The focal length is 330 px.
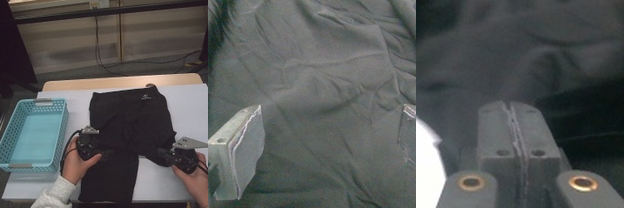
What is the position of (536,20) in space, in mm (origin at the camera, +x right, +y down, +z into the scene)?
(8, -46, 187)

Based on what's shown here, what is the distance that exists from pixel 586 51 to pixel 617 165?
0.067 meters

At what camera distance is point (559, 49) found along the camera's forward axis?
172 mm

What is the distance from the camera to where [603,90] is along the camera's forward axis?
0.459ft

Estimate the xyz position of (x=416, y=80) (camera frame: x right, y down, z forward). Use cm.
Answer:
(-5.1, -1.2, 16.0)

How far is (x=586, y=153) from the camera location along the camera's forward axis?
12.8 centimetres

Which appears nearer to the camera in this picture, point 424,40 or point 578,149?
point 578,149

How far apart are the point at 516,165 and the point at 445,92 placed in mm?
86

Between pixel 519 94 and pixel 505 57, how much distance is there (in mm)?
30

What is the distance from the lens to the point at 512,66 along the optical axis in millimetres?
165

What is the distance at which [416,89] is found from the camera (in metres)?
0.157

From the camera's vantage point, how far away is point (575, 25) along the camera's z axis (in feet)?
0.603

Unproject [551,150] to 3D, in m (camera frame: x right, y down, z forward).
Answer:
(0.007, 0.011, 0.079)

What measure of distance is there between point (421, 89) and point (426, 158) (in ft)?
0.124

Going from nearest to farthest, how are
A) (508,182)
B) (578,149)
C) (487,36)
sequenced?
(508,182), (578,149), (487,36)

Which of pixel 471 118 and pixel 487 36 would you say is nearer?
pixel 471 118

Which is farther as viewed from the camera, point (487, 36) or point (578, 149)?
point (487, 36)

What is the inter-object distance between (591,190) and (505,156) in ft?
0.065

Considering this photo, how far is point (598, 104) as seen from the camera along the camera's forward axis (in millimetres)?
142

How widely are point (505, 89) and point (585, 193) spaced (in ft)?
0.296

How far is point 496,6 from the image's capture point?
0.643ft

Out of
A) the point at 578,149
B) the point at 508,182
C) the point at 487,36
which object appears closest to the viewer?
the point at 508,182

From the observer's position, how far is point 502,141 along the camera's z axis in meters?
0.083
